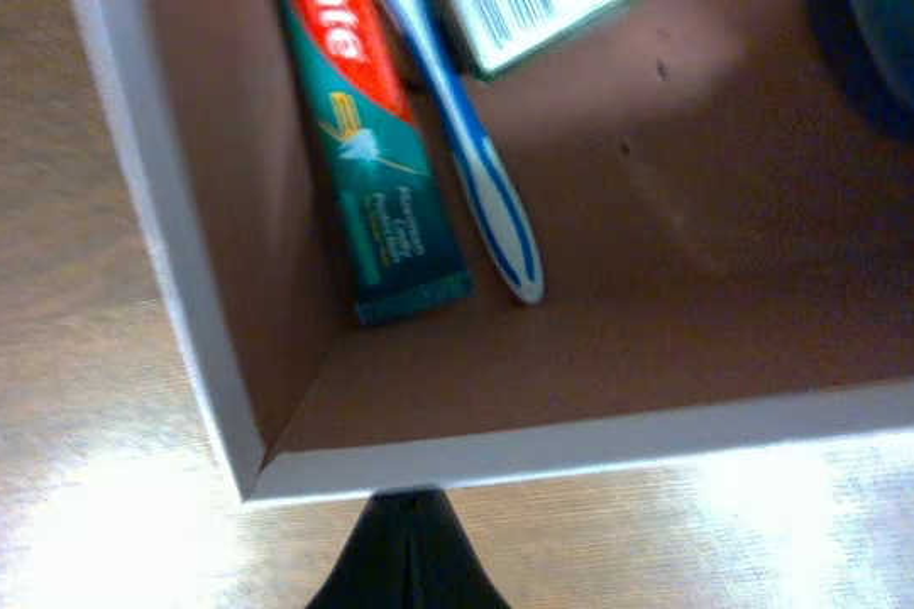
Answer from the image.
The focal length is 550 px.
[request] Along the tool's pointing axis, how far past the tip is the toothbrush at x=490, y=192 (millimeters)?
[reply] 76 millimeters
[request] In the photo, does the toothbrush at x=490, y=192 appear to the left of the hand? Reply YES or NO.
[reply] NO
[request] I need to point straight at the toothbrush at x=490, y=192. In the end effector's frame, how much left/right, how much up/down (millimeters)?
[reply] 21 millimeters right, 34 millimeters up
